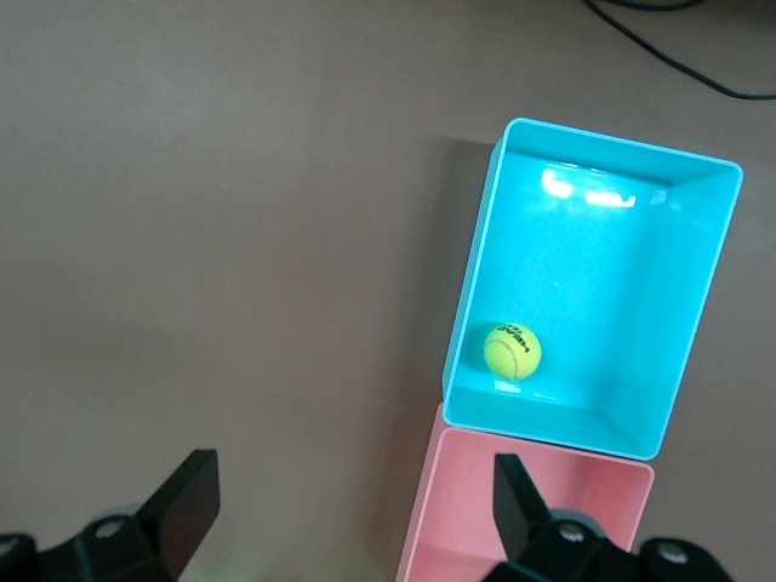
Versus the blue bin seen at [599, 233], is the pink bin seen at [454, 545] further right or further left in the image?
Left.

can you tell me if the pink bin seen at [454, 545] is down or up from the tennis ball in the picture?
Down.

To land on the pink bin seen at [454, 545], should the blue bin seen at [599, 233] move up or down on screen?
Down.

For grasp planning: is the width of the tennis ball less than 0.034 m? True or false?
False.

